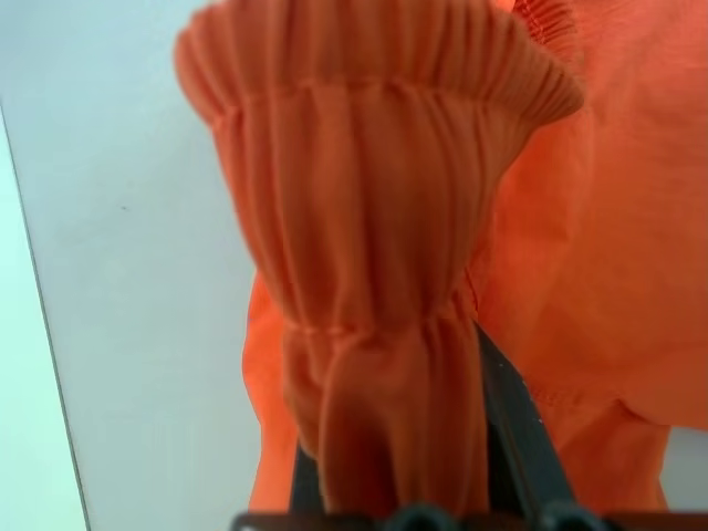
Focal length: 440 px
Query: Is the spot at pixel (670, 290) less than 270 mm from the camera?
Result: Yes
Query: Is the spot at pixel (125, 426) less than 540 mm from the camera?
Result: Yes
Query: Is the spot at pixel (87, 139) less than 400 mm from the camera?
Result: Yes
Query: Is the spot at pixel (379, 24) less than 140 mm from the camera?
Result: Yes
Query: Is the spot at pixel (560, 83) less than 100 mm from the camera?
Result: Yes
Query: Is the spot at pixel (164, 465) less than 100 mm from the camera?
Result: No
